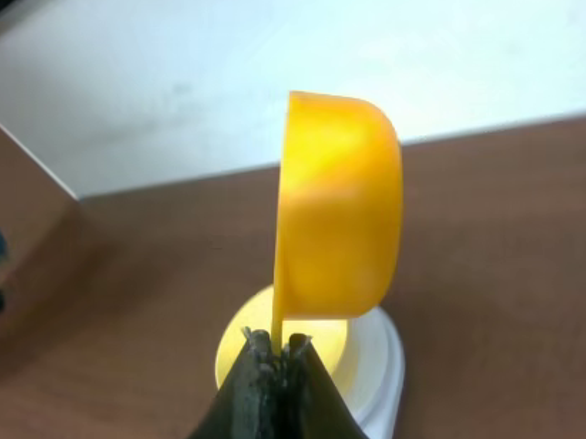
Compute the real length of the scoop at (338, 203). [centimetres]
It's 5.0 cm long.
What's the actual width across the scoop at (338, 203) in centimetres?
About 2.6 cm.
